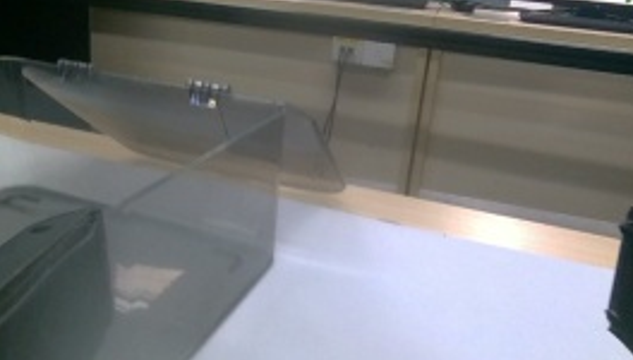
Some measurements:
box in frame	yes
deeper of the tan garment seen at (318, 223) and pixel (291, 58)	not in the image
